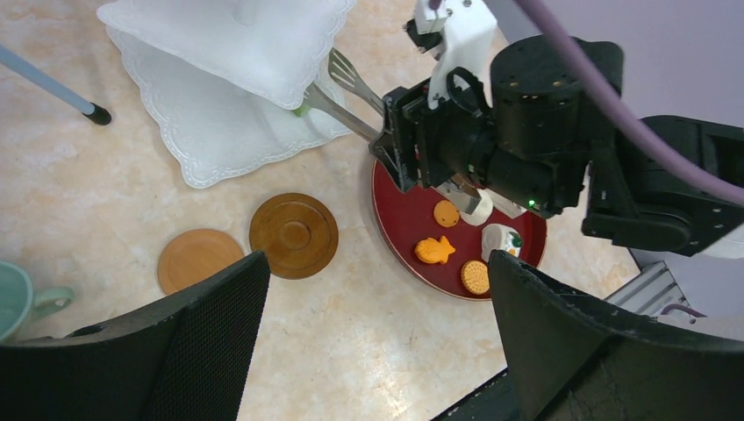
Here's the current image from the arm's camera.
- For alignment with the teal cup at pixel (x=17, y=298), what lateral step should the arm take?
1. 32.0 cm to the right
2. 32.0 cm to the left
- 2
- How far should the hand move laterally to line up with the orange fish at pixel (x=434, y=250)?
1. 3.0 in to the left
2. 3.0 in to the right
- 2
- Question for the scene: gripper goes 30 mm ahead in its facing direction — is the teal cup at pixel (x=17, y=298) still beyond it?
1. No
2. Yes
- 2
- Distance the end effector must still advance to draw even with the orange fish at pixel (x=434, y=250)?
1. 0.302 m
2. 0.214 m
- 2
